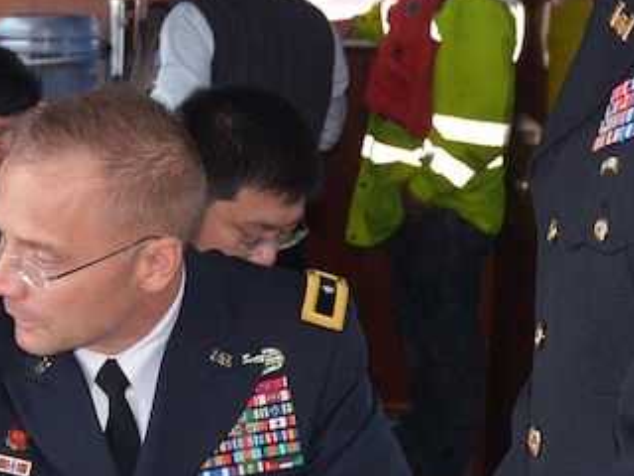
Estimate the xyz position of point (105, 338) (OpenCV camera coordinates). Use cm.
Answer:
(-29, 14, 221)

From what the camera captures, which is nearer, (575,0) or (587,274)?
(587,274)

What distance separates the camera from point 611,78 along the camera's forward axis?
4.84ft

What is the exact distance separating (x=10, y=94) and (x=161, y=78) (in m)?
0.43

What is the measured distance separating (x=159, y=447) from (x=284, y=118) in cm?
98

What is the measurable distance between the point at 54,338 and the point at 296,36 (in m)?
2.53

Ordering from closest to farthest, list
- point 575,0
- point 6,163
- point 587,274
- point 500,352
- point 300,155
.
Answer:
point 587,274 < point 6,163 < point 300,155 < point 575,0 < point 500,352

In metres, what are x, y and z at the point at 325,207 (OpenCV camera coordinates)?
(0.03, -0.12, 6.27)

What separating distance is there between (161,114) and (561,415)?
0.96 meters

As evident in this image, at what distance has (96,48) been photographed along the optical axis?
6098 mm

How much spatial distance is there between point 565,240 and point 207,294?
94cm

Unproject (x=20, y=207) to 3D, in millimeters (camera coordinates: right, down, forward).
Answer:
(-392, -40, 2134)

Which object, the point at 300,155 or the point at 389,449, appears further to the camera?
the point at 300,155

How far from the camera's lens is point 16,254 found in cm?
213

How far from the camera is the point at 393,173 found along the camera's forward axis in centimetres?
538

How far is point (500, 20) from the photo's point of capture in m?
5.02

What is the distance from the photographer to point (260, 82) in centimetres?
448

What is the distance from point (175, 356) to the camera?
7.38 feet

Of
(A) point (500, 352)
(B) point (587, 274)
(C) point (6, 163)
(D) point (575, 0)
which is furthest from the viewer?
(A) point (500, 352)

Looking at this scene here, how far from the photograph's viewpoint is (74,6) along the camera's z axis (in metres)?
6.23

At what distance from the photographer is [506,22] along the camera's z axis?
5031 mm

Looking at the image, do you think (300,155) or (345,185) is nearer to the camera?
(300,155)

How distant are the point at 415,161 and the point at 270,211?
7.76 feet
